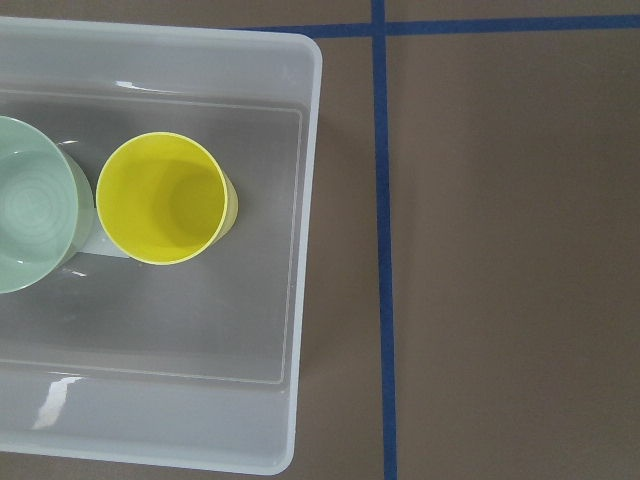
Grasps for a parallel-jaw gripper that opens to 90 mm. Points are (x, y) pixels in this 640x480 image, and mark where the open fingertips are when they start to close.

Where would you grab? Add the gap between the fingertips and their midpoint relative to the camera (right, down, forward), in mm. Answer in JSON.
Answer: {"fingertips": [[162, 270], [187, 131]], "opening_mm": 90, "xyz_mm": [-92, -26, 295]}

